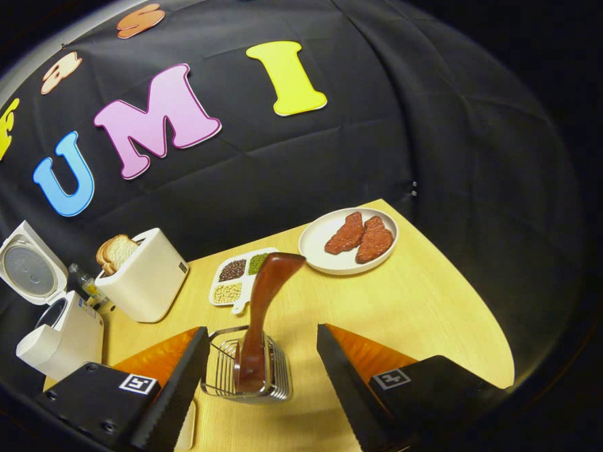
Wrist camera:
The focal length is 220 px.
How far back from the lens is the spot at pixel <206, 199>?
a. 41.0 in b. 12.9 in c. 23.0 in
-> c
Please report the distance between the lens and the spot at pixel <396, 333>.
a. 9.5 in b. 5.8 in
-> a
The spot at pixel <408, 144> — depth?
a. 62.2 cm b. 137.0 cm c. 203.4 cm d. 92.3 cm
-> a
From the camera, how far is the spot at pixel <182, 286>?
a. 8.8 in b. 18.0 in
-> b
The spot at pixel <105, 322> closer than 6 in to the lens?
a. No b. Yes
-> a
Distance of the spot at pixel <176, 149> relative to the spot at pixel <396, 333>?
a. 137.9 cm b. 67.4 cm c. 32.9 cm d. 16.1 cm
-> b
